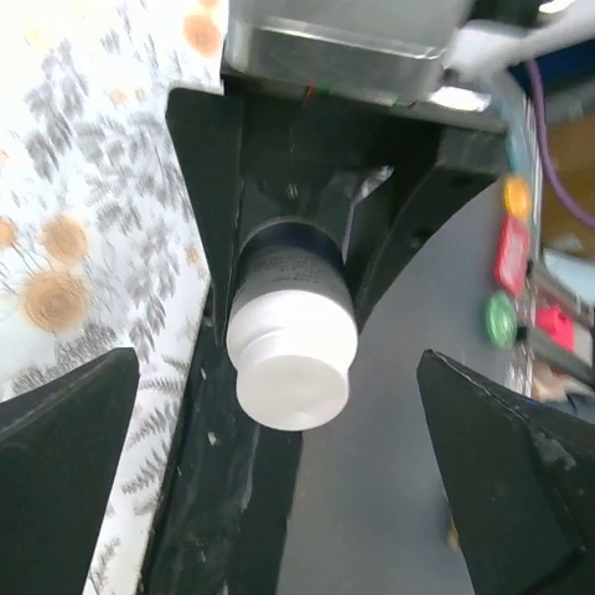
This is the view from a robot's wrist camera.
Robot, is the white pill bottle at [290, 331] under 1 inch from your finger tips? yes
